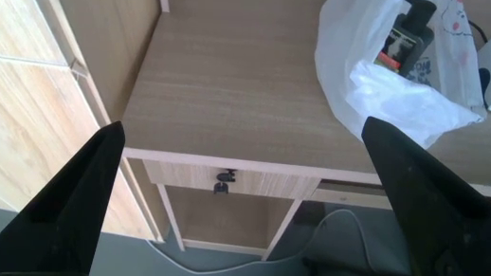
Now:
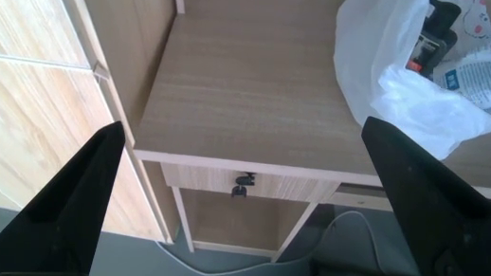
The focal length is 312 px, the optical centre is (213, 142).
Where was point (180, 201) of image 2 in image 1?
[166, 199]
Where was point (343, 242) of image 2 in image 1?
[333, 240]
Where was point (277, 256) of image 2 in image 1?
[267, 254]
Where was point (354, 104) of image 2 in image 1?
[332, 100]
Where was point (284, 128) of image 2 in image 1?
[264, 125]
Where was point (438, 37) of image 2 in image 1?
[415, 34]
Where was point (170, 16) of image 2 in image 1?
[154, 15]
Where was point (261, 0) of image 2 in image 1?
out of view
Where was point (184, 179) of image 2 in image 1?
[167, 176]
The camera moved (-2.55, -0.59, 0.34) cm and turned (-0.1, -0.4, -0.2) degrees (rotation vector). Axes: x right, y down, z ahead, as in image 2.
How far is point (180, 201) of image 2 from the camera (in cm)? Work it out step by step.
Same point in image 1: (166, 199)
Lens distortion: small
With the camera's turn undone = (166, 199) rotated by (0.1, 0.4, 0.2) degrees = (168, 198)
Disparity in x = 168 - 180 = -12 px
Pixels from centre = 168 - 213 = -45 px
Depth = (focal length * move right - pixels from centre * move ahead) / disparity = (312 * (-2.55) - (-45) * 0.34) / (-12) = (-795.6 - (-15.3)) / (-12) = -780.3 / (-12) = 65.0 cm
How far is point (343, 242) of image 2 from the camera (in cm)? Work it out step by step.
Same point in image 1: (333, 240)
Lens distortion: small
With the camera's turn undone = (333, 240) rotated by (0.1, 0.4, 0.2) degrees = (335, 240)
Disparity in x = 335 - 343 = -8 px, too small to triangulate
Depth ≈ 104.1 cm
